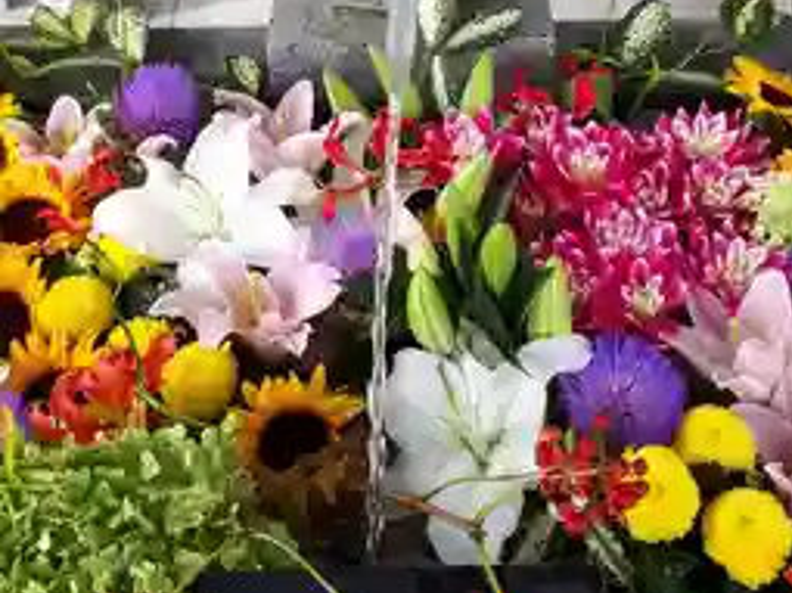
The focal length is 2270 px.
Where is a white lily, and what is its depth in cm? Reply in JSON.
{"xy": [473, 436], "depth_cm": 172.9}
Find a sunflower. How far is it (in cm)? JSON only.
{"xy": [302, 442], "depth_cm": 182.6}
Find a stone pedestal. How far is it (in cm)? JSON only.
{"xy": [358, 29], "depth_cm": 233.5}
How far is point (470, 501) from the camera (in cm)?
171.8
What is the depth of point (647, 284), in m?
1.865
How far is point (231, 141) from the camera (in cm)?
197.5
